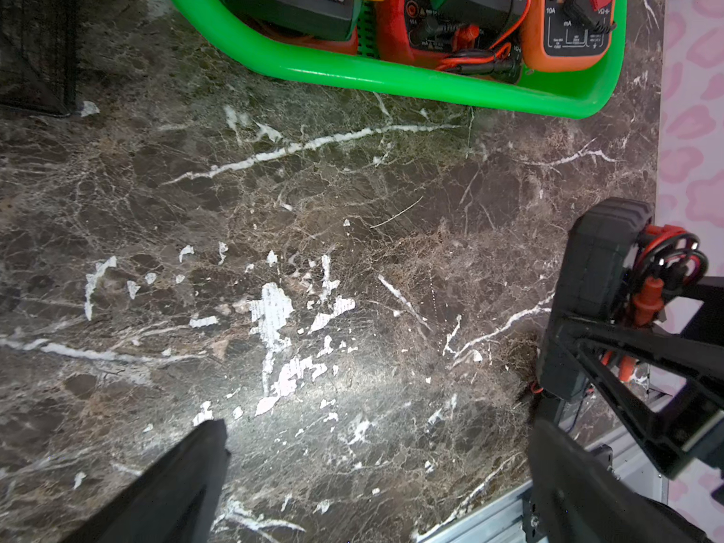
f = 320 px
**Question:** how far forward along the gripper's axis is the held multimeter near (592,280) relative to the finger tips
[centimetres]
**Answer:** That'd be 8.9 cm.

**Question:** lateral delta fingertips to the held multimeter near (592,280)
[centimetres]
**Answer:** About 11.9 cm right, I think.

